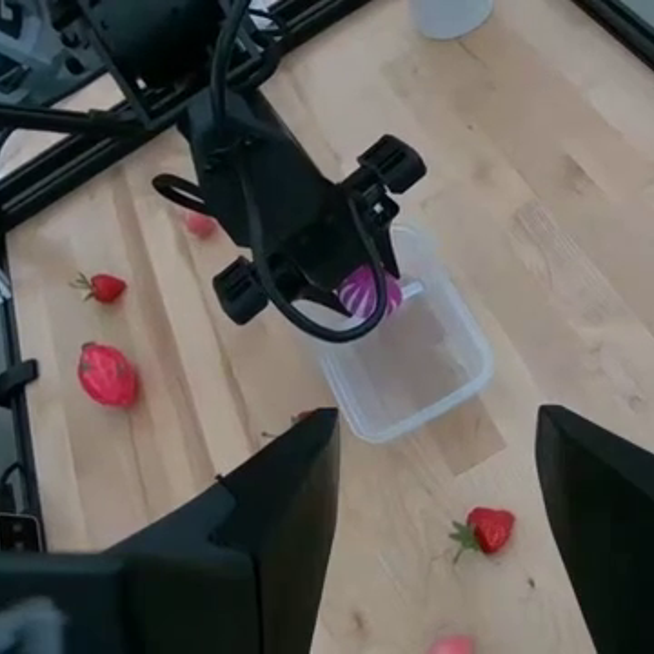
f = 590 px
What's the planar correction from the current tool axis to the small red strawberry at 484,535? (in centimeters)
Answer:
Right: 6.3 cm, then down: 22.3 cm.
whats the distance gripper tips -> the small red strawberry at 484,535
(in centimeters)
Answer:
33.3 cm.
